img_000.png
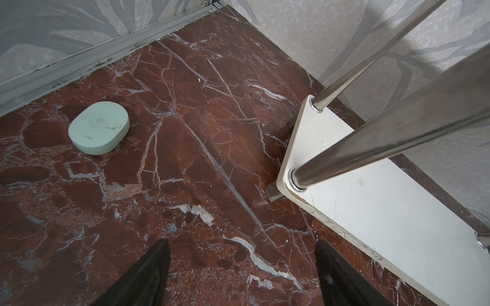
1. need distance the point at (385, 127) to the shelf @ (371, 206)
roughly 18.5 cm
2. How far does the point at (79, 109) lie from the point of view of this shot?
roughly 20.6 cm
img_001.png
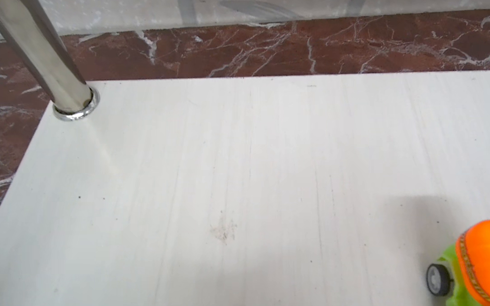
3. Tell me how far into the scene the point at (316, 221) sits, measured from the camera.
roughly 15.3 cm
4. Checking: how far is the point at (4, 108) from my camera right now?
roughly 32.3 cm
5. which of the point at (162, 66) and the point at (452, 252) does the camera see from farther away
the point at (162, 66)
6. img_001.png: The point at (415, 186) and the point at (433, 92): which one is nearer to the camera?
the point at (415, 186)
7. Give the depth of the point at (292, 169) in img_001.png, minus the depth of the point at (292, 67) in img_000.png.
-30.4 cm
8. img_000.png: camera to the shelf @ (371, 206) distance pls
roughly 26.4 cm
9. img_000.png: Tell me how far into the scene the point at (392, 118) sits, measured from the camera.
roughly 12.8 cm
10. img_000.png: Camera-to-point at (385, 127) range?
roughly 13.2 cm
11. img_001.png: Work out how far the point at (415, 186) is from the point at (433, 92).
roughly 7.2 cm
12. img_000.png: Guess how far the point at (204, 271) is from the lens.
roughly 19.1 cm
